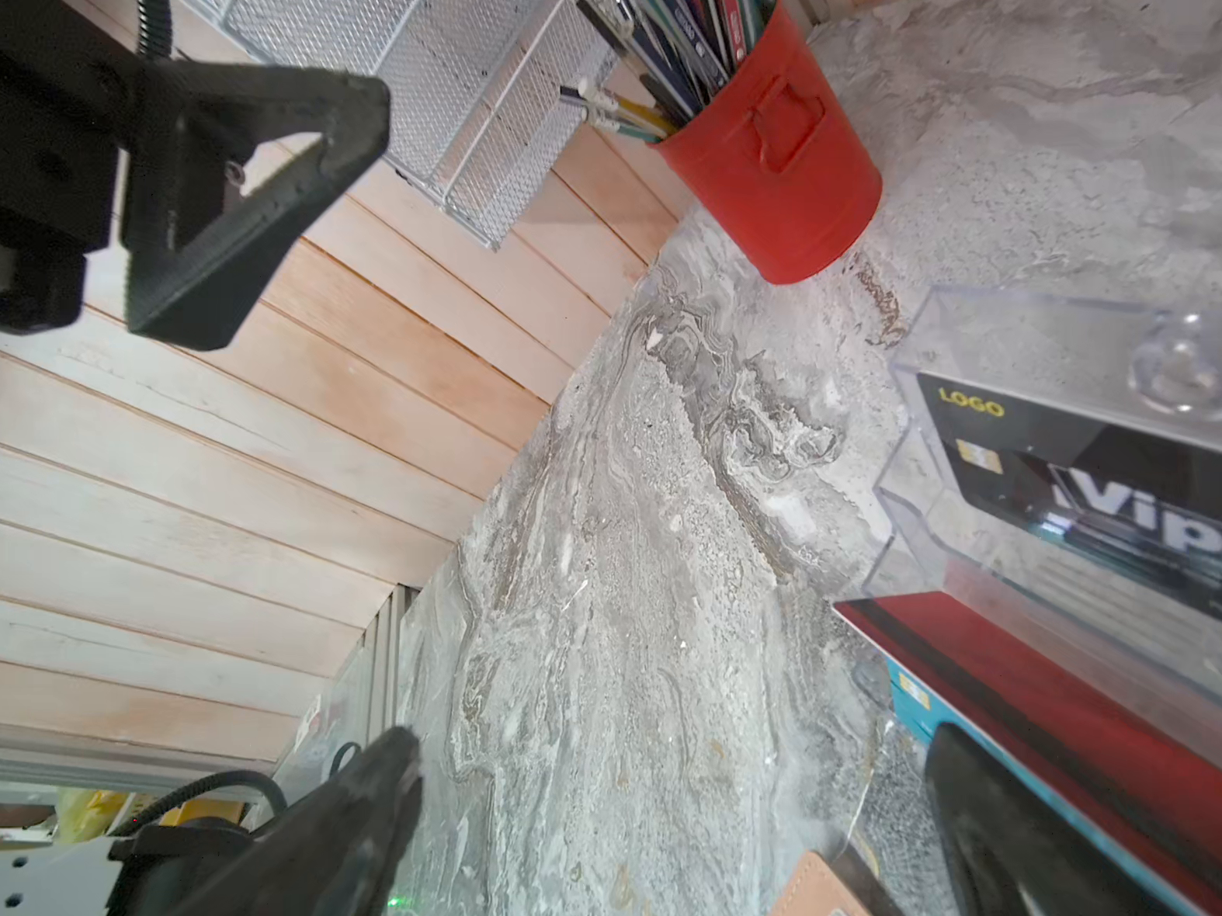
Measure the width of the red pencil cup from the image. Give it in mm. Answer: It measures about 111 mm.
